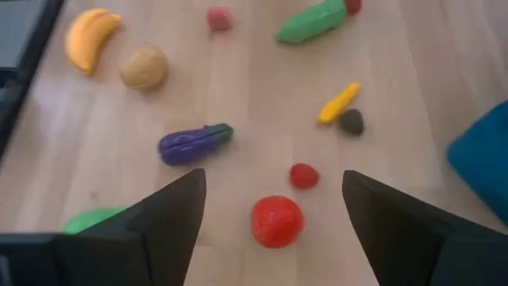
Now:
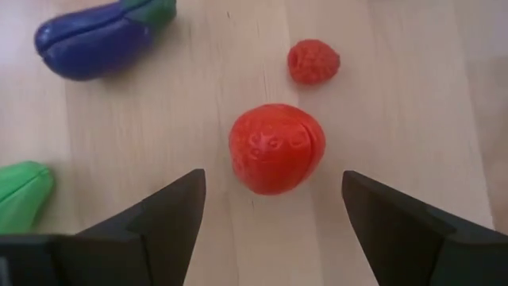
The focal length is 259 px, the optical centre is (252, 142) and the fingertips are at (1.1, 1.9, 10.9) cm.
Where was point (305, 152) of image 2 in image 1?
[292, 224]
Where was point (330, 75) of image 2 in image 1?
[312, 184]
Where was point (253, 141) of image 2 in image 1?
[265, 214]
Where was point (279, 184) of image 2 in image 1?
[276, 240]
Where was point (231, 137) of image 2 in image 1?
[253, 211]
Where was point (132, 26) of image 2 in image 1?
[208, 142]
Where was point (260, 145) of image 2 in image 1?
[269, 217]
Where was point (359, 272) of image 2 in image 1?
out of view
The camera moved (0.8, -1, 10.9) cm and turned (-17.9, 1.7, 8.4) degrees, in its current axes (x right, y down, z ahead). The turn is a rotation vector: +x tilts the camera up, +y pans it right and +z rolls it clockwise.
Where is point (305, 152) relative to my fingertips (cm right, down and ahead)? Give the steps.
Match in image 1: (292, 224)
Lens distortion: small
With the camera's turn undone = (292, 224) rotated by (17.9, -1.7, -8.4) degrees = (288, 135)
Disparity in x = 288 - 305 = -17 px
Pixels from centre = 288 - 252 = 36 px
Depth = (focal length * move right - pixels from centre * move ahead) / disparity = (259 * 0.8 - 36 * 10.9) / (-17) = (207.2 - 392.4) / (-17) = -185.2 / (-17) = 10.9 cm
Right of the camera = (x - centre x) * depth / focal length = (305 - 252) * 10.9 / 259 = 2.2 cm
Down from the camera = (y - centre y) * depth / focal length = (152 - 142) * 10.9 / 259 = 0.4 cm
Offset = (right, down, depth) - fingertips = (2.2, 0.4, 10.9) - (1.1, 1.9, 10.9) = (1.1, -1.5, 0.0) cm
Is that point where the fingertips would close? maybe
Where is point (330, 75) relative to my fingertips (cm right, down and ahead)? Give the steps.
Match in image 1: (312, 184)
Lens distortion: small
With the camera's turn undone = (312, 184) rotated by (17.9, -1.7, -8.4) degrees = (304, 94)
Disparity in x = 304 - 330 = -26 px
Pixels from centre = 304 - 252 = 52 px
Depth = (focal length * move right - pixels from centre * move ahead) / disparity = (259 * 0.8 - 52 * 10.9) / (-26) = (207.2 - 566.8) / (-26) = -359.6 / (-26) = 13.8 cm
Right of the camera = (x - centre x) * depth / focal length = (330 - 252) * 13.8 / 259 = 4.2 cm
Down from the camera = (y - centre y) * depth / focal length = (75 - 142) * 13.8 / 259 = -3.6 cm
Offset = (right, down, depth) - fingertips = (4.2, -3.6, 13.8) - (1.1, 1.9, 10.9) = (3.1, -5.5, 2.9) cm
Is that point where the fingertips would close? no
